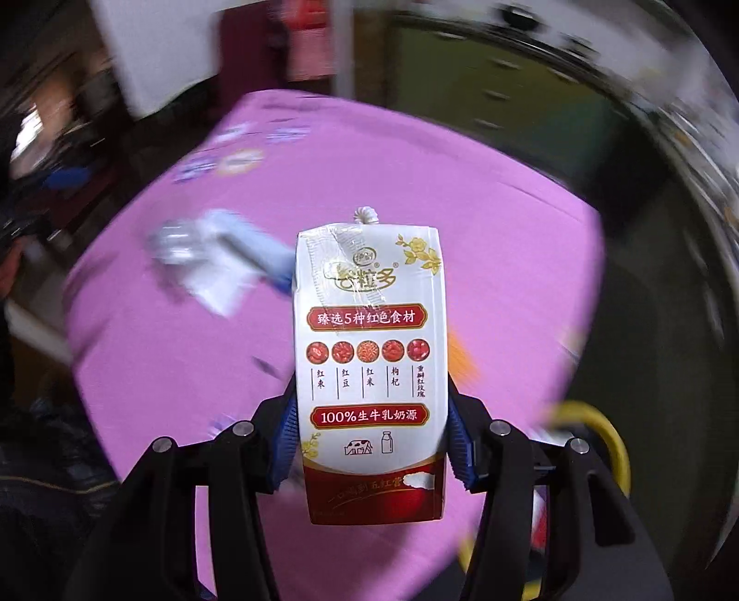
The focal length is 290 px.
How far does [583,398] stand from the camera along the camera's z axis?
0.663 feet

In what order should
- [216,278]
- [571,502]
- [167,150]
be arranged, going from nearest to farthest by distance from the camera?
1. [571,502]
2. [216,278]
3. [167,150]

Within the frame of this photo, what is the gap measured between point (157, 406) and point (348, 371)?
219mm

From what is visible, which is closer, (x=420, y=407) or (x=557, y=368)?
(x=420, y=407)

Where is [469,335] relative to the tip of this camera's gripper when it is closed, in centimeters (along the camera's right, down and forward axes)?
(8.2, -1.2, 9.3)

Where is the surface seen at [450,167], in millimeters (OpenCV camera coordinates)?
(103, -172, 315)

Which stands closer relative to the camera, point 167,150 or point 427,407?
point 427,407

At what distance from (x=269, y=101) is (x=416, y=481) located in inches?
24.26

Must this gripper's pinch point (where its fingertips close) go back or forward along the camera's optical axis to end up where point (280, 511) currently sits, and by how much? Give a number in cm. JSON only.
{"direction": "forward", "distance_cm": 3.2}

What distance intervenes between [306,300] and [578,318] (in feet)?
0.868

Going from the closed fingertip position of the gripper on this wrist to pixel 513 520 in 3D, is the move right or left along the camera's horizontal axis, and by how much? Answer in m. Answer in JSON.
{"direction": "right", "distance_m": 0.030}

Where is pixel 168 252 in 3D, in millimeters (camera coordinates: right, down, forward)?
(-231, -62, 270)

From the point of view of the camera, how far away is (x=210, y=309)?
236 millimetres

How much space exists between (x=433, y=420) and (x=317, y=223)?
0.779ft

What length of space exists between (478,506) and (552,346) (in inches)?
5.90

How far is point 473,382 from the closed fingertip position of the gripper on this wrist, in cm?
11.3

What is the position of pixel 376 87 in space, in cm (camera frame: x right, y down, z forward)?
(5.3, -129.7, 132.8)

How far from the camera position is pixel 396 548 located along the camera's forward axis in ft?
0.486

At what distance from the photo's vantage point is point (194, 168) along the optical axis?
34.7cm

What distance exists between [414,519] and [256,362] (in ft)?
0.567

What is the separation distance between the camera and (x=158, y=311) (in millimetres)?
236

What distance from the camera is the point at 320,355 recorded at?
3.70 inches

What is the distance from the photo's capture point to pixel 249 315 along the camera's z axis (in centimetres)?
23.3

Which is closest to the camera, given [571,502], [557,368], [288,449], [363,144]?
[571,502]

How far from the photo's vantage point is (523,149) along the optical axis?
1401 mm

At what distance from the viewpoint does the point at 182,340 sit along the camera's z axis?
0.223 meters

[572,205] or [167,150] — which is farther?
[167,150]
